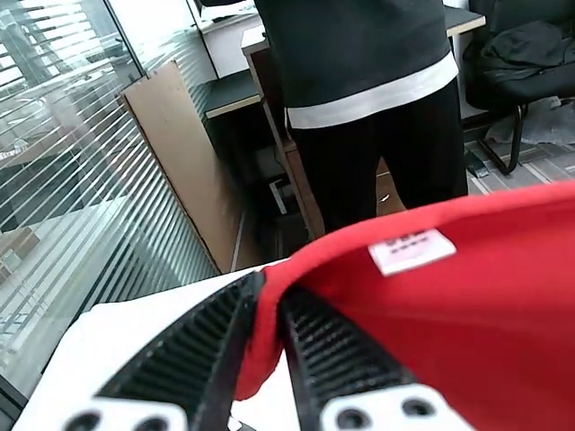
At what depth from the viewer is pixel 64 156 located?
0.93 metres

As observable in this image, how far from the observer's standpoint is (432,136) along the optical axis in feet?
2.73

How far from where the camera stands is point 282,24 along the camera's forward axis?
713 millimetres

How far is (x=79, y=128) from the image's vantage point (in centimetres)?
100.6

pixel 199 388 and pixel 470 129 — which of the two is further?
pixel 470 129

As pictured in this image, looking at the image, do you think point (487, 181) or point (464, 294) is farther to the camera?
point (487, 181)

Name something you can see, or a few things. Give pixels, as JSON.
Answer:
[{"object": "white label", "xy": [411, 250]}]

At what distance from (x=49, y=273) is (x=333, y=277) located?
0.82 m

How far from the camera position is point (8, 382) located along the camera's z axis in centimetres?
63.9

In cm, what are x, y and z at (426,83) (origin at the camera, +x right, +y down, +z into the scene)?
(25.9, -24.7, 75.9)

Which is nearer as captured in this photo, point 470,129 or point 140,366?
point 140,366

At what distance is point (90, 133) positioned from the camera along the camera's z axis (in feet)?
3.42

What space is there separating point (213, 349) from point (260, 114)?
210.2cm

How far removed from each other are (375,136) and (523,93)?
1.15 metres

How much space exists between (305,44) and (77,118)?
2.043ft

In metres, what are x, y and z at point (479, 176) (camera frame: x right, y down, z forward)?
(0.906, -0.189, 1.921)

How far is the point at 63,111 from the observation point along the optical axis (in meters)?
0.96

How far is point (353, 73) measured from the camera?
733 millimetres
